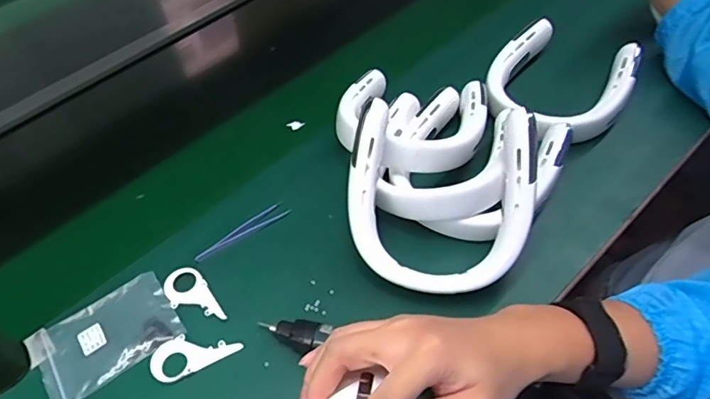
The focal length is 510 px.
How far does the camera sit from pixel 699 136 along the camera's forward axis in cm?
72.5

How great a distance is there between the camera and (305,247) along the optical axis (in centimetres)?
62.7

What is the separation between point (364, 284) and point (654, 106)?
491 millimetres

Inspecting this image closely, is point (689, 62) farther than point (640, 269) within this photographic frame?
No

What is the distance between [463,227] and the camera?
0.59 m

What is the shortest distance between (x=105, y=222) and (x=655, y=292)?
70.9cm

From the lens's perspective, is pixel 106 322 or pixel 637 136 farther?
pixel 637 136

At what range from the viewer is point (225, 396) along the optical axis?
1.642 ft

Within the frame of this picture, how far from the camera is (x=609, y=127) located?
2.314 ft

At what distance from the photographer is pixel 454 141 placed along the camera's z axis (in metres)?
0.62

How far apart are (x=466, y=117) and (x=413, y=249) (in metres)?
0.20

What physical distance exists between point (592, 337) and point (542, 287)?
22.7cm

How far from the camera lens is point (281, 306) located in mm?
576

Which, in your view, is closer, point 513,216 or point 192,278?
point 513,216

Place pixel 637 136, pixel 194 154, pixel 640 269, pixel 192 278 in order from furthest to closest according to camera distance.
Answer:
1. pixel 640 269
2. pixel 194 154
3. pixel 637 136
4. pixel 192 278

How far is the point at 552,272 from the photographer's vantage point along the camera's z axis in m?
0.59

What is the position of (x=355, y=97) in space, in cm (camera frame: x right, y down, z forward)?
(0.0, -13.7, 68.8)

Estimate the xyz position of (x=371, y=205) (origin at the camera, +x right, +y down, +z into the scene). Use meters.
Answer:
(0.018, 0.006, 0.566)

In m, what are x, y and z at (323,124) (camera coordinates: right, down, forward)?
(-0.047, -0.112, 0.761)

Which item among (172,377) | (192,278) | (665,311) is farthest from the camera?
(192,278)

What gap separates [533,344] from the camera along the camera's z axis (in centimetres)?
33.8

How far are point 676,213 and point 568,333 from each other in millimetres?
1076

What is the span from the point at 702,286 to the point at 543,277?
0.680ft
